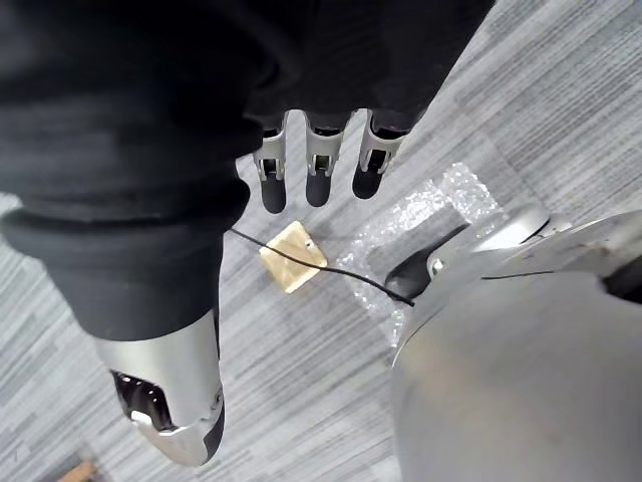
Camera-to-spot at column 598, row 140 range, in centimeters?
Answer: About 53.4 centimeters
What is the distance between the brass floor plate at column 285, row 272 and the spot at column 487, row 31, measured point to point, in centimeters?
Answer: About 61.5 centimeters
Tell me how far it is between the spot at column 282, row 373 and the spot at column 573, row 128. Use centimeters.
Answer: About 74.4 centimeters
